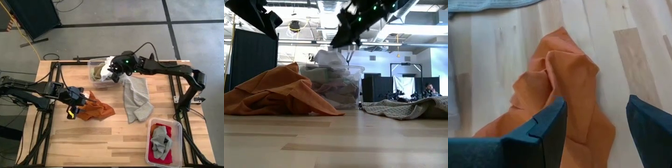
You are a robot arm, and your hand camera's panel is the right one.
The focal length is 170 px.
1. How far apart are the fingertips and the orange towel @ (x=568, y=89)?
11.2 centimetres
